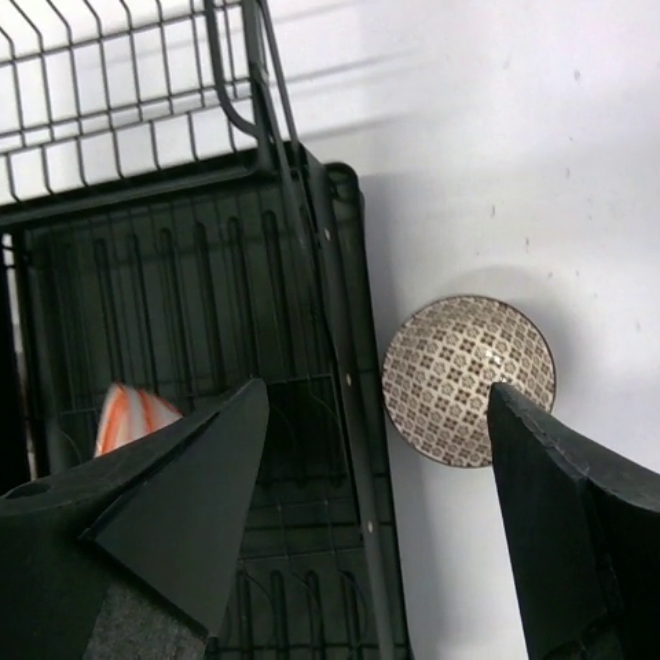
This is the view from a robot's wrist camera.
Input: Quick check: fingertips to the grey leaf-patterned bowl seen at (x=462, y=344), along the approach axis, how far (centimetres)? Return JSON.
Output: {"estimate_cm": 16}
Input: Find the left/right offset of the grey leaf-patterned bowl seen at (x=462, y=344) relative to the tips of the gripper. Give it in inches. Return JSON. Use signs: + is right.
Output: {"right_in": 2}
